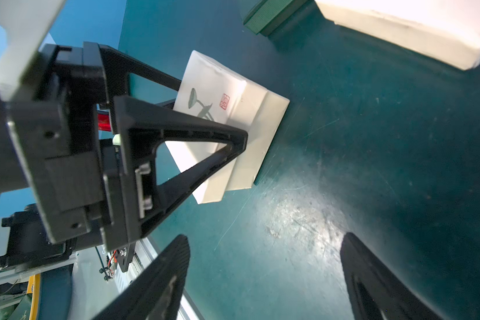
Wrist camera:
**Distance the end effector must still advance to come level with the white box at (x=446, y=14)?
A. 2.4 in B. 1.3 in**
B

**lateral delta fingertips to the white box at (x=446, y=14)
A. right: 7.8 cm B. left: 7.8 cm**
A

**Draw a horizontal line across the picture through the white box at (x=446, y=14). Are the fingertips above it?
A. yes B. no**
B

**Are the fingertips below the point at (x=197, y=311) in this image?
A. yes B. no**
B

